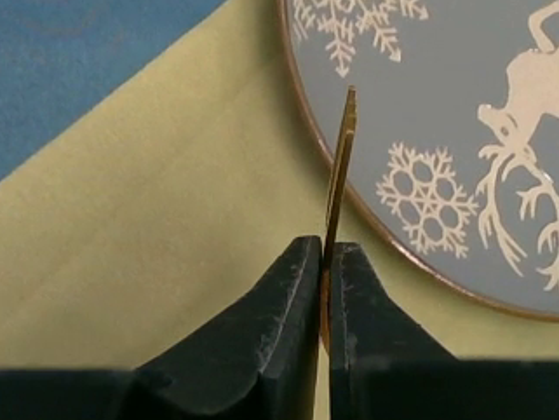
**I'd like the distance from the camera to pixel (256, 239).
a) 45.5 cm
b) 20.9 cm**
b

**Compute the depth of pixel (150, 11) in camera coordinates.
a) 51.0 cm
b) 21.1 cm
c) 32.8 cm
d) 79.4 cm**
b

**Say which is nearer to the lens: pixel (242, 358) or pixel (94, 67).
a) pixel (242, 358)
b) pixel (94, 67)**
a

**In the actual world, pixel (460, 243) is how far from pixel (406, 199)?
a) 1.4 cm
b) 0.5 cm
c) 2.4 cm
d) 0.8 cm**
c

**How far back from the lens is pixel (406, 199)?
a) 22.0 cm
b) 47.4 cm**
a

**Pixel (279, 89) — depth?
a) 15.6 cm
b) 22.1 cm**
b

**depth from camera for pixel (460, 243)
a) 22.4 cm
b) 12.1 cm**
a

